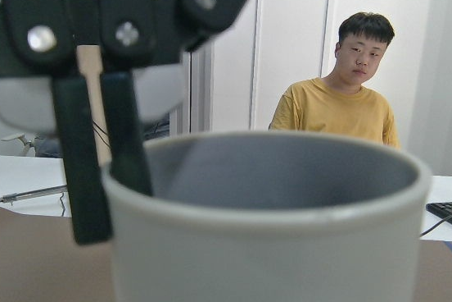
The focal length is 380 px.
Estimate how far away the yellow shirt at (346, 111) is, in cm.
159.9
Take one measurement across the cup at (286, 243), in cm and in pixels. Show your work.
Physical size: about 8.0 cm
Edges: (112, 243), (418, 243)
Apparent size = 418 - 112 = 306 px
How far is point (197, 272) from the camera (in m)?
0.083
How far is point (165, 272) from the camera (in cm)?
8.7
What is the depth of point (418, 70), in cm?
235.1
